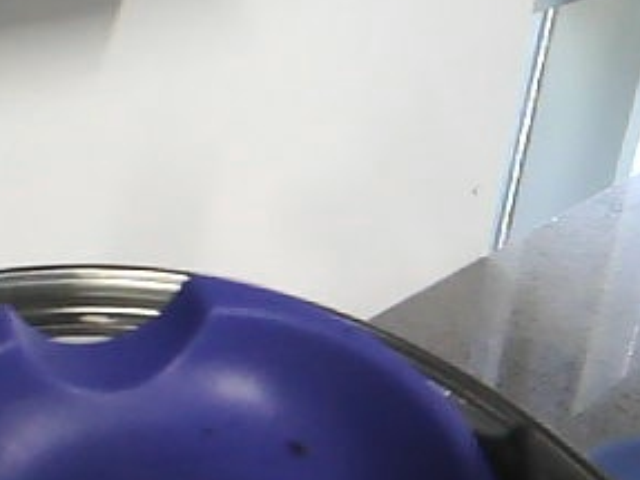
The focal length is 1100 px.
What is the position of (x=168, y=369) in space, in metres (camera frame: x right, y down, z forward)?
(-0.014, 0.012, 0.104)

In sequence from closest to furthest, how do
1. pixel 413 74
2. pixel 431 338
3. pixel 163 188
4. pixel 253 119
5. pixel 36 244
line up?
pixel 36 244
pixel 163 188
pixel 253 119
pixel 413 74
pixel 431 338

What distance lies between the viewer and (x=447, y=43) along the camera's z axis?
2.364ft

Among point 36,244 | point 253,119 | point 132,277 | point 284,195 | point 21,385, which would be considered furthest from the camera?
point 284,195

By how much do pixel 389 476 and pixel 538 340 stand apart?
685 mm

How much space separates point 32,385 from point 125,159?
0.428 metres

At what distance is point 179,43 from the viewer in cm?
51.9

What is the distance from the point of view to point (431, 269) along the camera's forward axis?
0.824 meters

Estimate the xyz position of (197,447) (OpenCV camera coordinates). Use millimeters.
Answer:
(-11, 19, 101)

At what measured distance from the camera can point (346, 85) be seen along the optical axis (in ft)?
2.117

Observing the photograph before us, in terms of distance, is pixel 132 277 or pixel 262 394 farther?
pixel 132 277

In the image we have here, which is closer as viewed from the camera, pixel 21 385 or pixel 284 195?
pixel 21 385

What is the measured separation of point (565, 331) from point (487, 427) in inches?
23.71

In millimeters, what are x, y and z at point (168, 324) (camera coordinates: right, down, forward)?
(-15, 8, 108)

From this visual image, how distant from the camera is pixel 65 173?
49.0 cm

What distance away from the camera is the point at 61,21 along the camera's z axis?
17.96 inches

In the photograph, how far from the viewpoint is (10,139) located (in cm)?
45.7

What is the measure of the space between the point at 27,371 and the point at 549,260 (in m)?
0.805

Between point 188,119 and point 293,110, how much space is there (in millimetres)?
85

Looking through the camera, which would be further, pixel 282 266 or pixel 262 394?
pixel 282 266

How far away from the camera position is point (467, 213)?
2.745 ft

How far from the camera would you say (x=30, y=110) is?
0.460m
